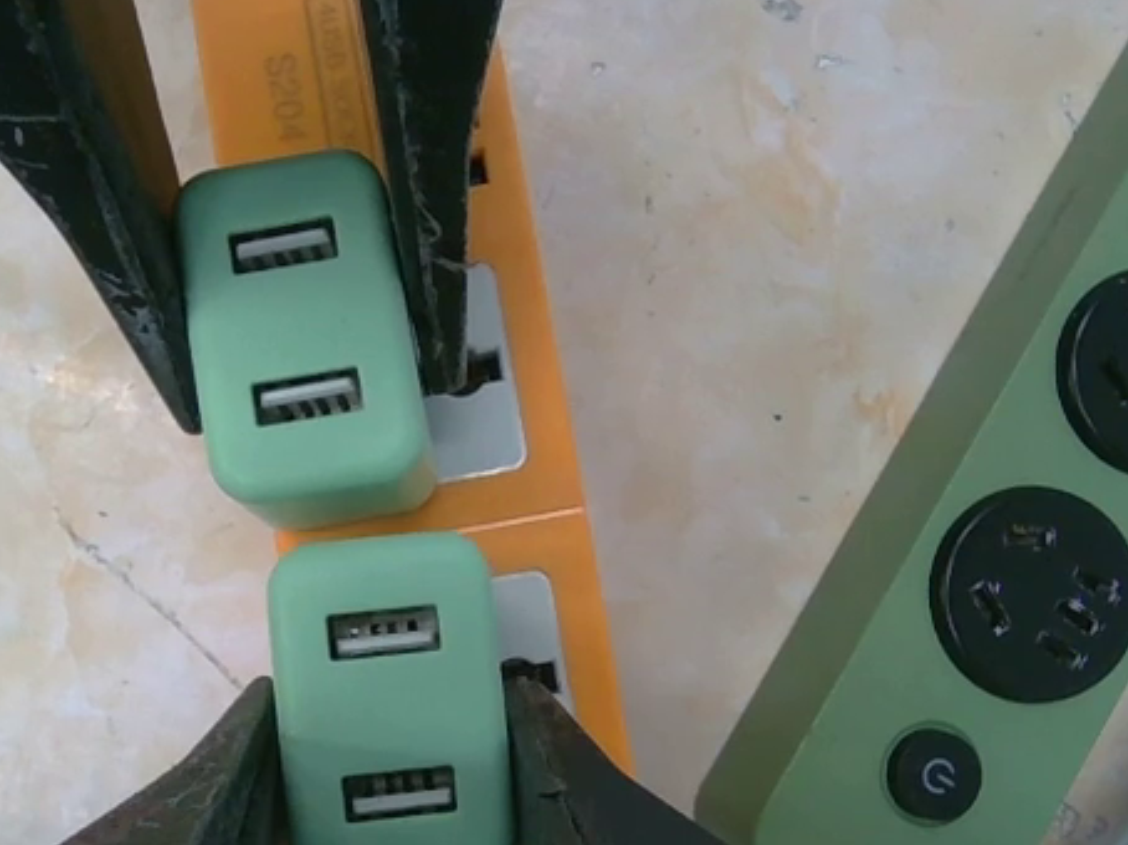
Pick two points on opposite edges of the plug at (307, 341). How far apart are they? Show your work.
Actual size ≈ 2.5 cm
Edge pixels: (194, 360), (409, 324)
Size in pixels = √((409 - 194)² + (360 - 324)²) = 218 px
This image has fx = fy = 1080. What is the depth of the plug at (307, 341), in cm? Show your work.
Depth = focal length × actual size / size in pixels = 1080 × 2.5 / 218 = 12.4 cm
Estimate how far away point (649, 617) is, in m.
0.206
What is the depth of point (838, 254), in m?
0.210
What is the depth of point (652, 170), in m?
0.208
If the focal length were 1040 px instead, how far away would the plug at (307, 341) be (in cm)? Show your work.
Depth = focal length × actual size / size in pixels = 1040 × 2.5 / 218 = 11.9 cm
